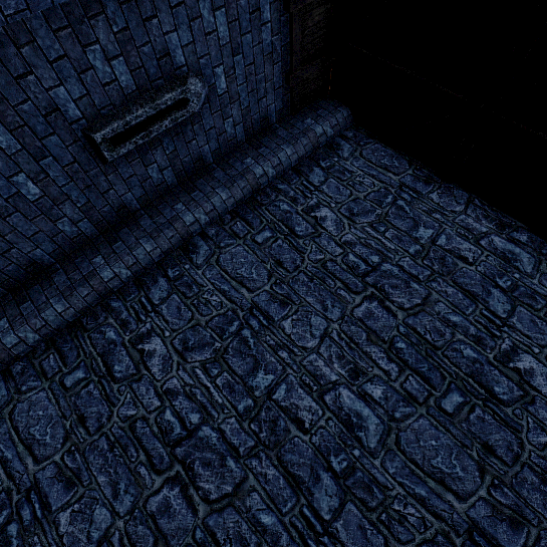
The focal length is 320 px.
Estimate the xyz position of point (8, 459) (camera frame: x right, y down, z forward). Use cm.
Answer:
(-329, 230, 396)

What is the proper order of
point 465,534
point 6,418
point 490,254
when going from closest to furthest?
point 465,534 → point 6,418 → point 490,254

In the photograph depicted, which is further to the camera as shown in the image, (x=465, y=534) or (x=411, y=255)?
(x=411, y=255)

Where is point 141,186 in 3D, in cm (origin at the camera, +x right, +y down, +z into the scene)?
(-208, -138, 503)

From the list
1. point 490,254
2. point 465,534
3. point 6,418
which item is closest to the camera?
point 465,534

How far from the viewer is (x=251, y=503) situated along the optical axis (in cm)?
362

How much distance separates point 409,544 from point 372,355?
77.8 inches

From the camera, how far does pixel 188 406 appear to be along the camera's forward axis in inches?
163

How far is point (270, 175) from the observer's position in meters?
5.76

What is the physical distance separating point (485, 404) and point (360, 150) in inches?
183

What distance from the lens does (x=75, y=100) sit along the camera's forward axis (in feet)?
12.0

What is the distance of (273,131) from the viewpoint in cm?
606

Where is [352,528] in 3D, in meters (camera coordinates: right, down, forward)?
(0.85, 2.74, 3.47)

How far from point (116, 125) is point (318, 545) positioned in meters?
5.41

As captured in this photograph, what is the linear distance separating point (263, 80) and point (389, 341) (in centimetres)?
457

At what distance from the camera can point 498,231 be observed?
5156 millimetres

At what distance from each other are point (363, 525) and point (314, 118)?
6.30 m

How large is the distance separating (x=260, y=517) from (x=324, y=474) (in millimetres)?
844

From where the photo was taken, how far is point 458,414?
155 inches

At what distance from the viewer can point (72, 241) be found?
4.84 metres

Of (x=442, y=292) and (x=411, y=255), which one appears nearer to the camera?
(x=442, y=292)

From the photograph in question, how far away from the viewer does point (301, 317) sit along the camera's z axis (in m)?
4.64

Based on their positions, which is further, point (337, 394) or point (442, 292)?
point (442, 292)
